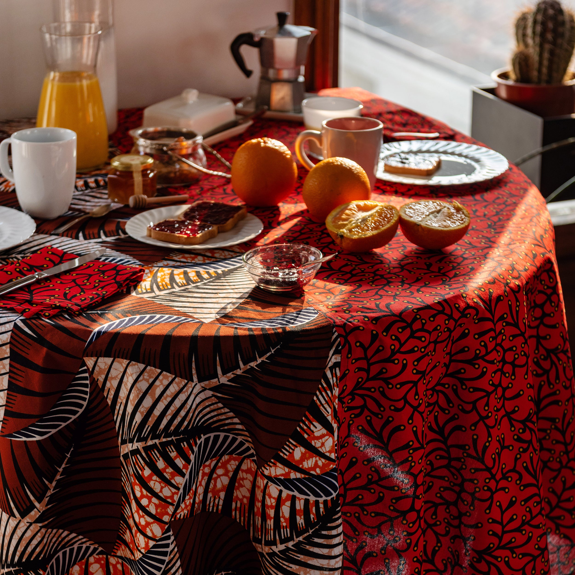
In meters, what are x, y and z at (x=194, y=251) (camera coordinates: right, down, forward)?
(-0.14, -0.05, 0.93)

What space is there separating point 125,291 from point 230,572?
0.38 metres

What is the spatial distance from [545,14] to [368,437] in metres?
2.08

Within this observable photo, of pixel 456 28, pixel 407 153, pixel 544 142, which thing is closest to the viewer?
pixel 407 153

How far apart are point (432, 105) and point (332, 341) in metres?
3.91

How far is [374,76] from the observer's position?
15.6ft

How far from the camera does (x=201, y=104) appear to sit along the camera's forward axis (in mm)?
1459

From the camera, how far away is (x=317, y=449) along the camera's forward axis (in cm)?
71

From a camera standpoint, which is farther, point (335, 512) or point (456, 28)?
point (456, 28)

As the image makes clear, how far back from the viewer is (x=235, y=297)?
79 centimetres

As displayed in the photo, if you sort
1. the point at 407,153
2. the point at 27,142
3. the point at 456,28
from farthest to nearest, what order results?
the point at 456,28
the point at 407,153
the point at 27,142

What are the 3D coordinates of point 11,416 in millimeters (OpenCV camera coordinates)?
(-316, 147, 721)

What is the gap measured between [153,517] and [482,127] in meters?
2.17

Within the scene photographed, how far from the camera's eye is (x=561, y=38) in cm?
225

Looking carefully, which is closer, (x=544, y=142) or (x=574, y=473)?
(x=574, y=473)

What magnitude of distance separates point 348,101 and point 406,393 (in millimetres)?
904

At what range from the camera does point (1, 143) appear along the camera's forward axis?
103cm

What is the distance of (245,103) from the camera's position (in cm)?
169

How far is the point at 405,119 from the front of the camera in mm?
1567

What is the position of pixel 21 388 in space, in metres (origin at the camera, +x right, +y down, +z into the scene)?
(-0.30, 0.11, 0.71)

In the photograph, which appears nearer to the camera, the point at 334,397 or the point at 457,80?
the point at 334,397

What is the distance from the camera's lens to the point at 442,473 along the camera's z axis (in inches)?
32.4

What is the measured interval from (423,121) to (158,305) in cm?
102
